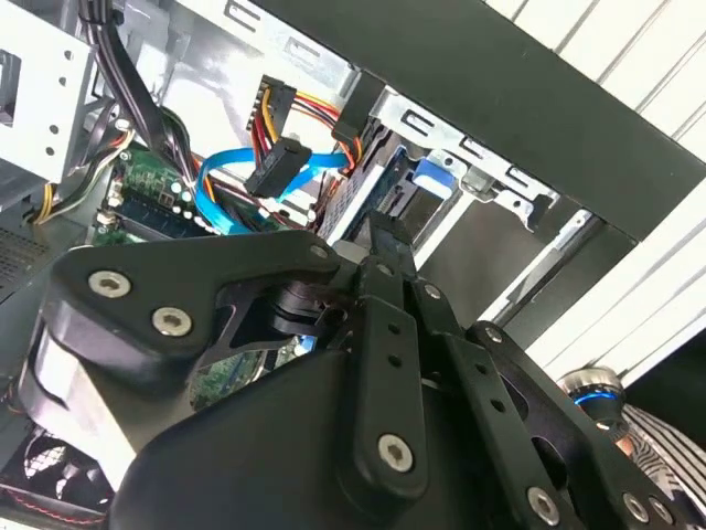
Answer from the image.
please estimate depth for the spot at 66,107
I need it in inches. 6.5 inches
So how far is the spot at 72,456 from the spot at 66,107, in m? 0.310 metres
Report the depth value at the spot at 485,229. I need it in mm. 283 millimetres
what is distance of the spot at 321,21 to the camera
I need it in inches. 5.5 inches
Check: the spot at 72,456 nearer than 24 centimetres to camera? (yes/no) No
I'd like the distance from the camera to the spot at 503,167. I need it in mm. 167 millimetres
